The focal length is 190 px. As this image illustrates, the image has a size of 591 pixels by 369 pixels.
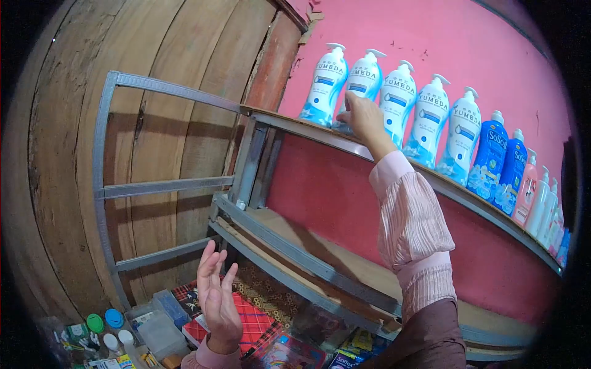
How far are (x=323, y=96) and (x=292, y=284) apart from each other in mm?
470

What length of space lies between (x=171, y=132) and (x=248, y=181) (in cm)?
33.1

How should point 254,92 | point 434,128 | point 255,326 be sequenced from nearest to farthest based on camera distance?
1. point 434,128
2. point 255,326
3. point 254,92

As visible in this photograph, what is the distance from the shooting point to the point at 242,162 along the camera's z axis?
62.5 cm

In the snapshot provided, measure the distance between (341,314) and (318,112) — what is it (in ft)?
1.63

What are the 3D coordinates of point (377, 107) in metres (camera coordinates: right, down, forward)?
(0.176, -0.150, 0.320)

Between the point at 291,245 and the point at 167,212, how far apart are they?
447 millimetres

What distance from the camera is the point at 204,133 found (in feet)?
1.90

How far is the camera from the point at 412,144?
1.179ft

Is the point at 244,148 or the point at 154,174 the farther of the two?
the point at 244,148

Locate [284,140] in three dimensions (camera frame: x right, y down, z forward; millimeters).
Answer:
(-14, -180, 767)

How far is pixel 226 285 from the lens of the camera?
265 millimetres

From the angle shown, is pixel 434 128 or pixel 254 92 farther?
pixel 254 92

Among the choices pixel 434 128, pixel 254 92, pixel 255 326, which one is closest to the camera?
pixel 434 128

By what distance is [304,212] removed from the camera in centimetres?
75.0

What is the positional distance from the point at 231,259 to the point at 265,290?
214 mm

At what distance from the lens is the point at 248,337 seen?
409 mm

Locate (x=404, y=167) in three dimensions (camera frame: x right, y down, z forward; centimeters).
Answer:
(18.5, -2.7, 25.7)

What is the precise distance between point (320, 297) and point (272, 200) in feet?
1.68

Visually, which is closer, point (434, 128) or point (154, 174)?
point (434, 128)

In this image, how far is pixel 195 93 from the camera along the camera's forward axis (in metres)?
0.40

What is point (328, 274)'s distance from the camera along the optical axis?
366mm

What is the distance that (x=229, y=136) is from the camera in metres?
0.67
